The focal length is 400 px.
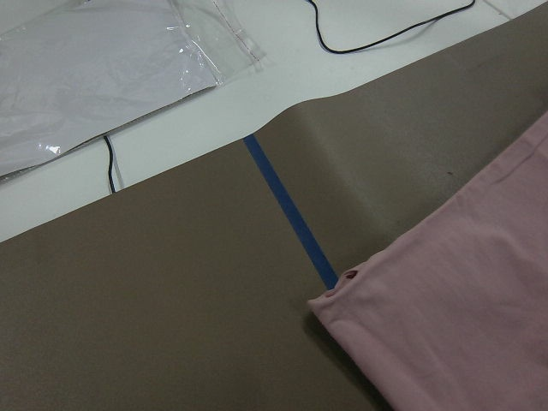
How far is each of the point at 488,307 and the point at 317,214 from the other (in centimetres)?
12.7

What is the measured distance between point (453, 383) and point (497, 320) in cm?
4.9

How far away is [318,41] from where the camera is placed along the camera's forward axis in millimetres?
558

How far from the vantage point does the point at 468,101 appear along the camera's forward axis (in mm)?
336

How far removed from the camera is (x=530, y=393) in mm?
223

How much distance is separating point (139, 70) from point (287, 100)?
22.2 cm

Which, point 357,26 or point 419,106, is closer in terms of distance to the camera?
point 419,106

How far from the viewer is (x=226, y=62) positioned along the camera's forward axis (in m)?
0.56

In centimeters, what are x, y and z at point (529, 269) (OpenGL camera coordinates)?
(16.6, -4.0, -25.8)

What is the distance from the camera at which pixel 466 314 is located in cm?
24.9

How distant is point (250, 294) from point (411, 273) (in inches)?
4.32

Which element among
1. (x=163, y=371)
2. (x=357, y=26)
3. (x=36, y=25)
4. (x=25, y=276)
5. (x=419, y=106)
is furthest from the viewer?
(x=36, y=25)

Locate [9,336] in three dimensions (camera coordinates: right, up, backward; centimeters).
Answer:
(-18.8, -9.2, -28.2)

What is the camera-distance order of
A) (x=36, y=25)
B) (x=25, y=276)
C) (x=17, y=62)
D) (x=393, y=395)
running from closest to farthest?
(x=393, y=395) → (x=25, y=276) → (x=17, y=62) → (x=36, y=25)

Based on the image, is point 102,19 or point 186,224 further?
point 102,19

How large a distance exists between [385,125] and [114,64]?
426mm

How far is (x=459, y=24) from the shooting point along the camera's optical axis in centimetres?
54.2

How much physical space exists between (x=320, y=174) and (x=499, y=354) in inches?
6.70

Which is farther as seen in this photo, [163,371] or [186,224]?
[186,224]

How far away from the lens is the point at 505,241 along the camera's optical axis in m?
0.27

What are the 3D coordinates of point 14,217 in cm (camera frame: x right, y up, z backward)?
(-30.4, -1.2, -46.3)

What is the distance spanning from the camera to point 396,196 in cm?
29.8

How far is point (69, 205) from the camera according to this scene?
46.2 centimetres
